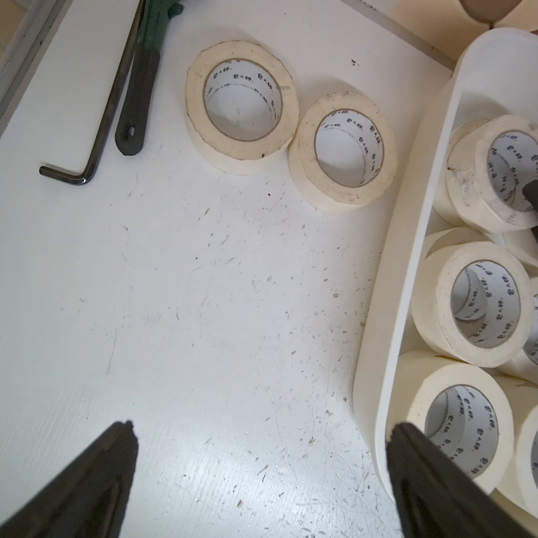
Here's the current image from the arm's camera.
in gripper frame, up/down to the top roll at column 501, row 172 in metres? Number only. Use signs: + is down.
-0.022
in gripper frame, up/down to the hex key at column 104, row 135 in metres? Number only. Use signs: + is down.
-0.063
distance camera the hex key at column 104, row 135
Give it in metres. Number only.
0.301
